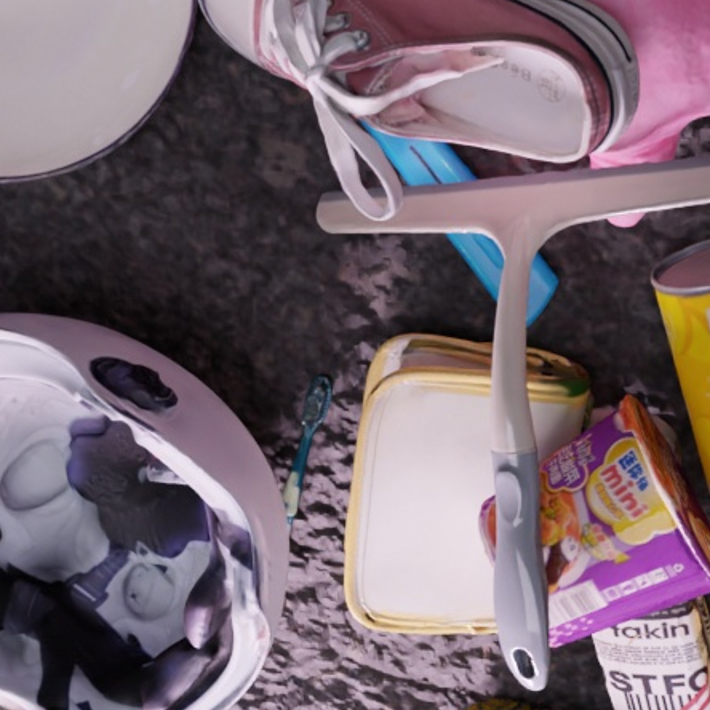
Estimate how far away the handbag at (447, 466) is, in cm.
80.8
